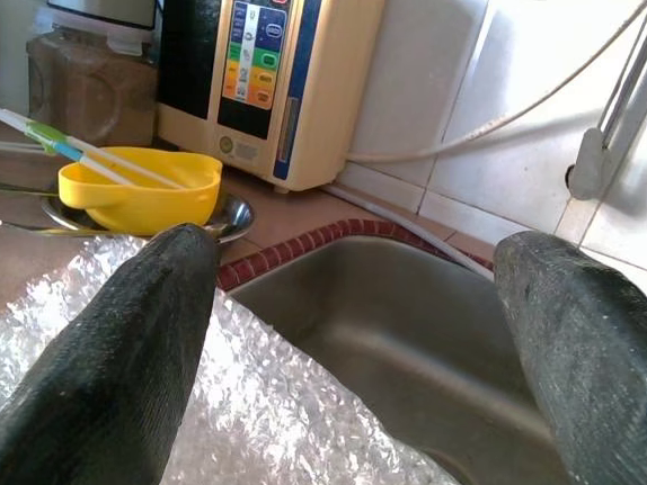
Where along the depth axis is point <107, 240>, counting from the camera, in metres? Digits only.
0.259
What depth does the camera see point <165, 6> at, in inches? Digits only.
20.7
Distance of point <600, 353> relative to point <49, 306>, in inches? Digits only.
9.2
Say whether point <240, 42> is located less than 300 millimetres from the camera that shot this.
no
